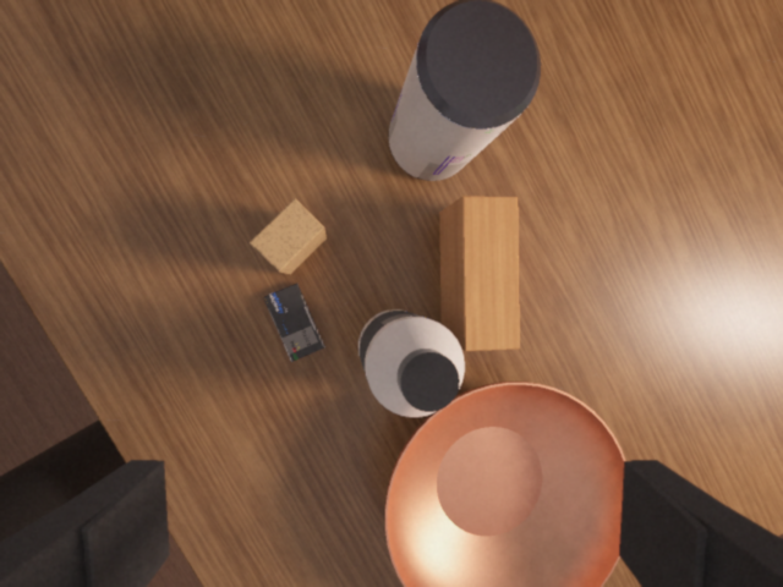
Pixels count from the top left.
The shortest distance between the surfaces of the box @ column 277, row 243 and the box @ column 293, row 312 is 0.8 centimeters.
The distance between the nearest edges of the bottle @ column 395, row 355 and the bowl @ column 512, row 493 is 1.4 centimeters.
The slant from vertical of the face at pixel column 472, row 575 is 54°.
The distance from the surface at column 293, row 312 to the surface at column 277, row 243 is 7.3 centimeters.
